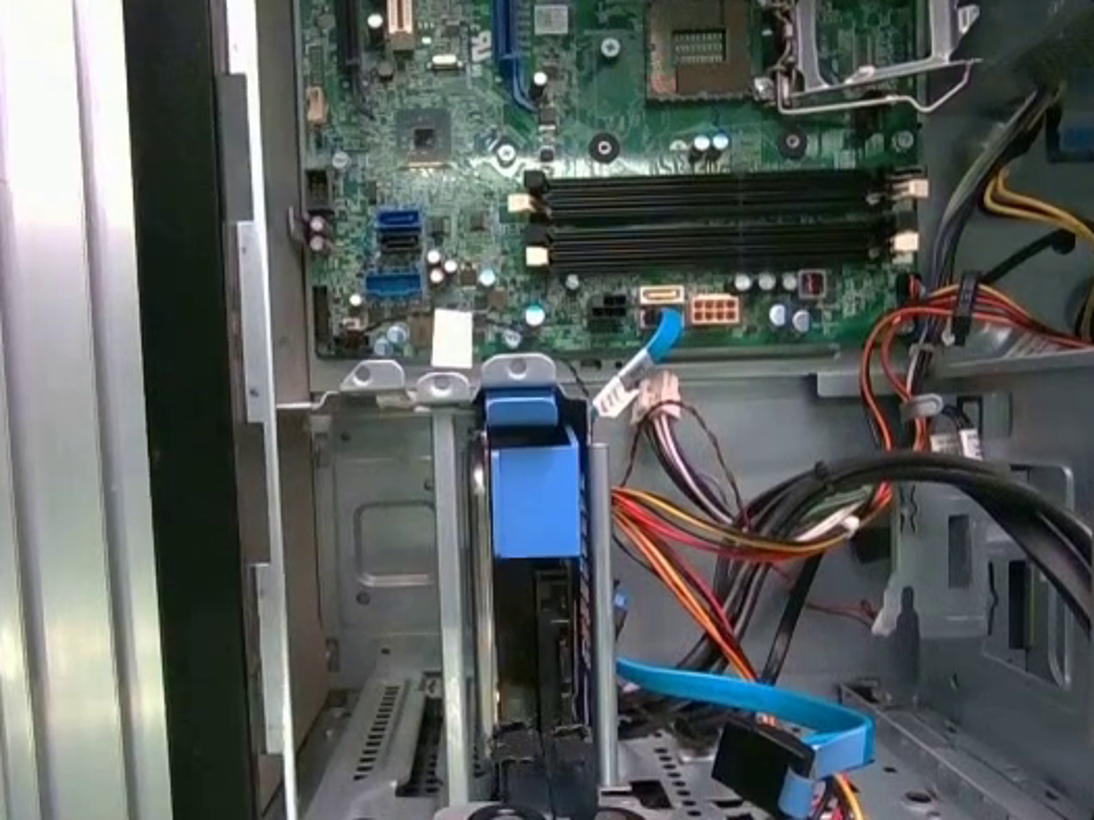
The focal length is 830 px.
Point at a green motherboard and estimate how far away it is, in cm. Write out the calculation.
Pixel: (543, 155)
Edge pixels: (304, 160), (918, 160)
Span in the image = 918 - 304 = 614 px
Real span: about 24.6 cm
Depth = focal length * real span / span in the image = 830 * 24.6 / 614 = 33.3 cm
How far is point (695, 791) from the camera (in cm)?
26.1
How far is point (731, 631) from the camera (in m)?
0.284
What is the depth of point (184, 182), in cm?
17.6
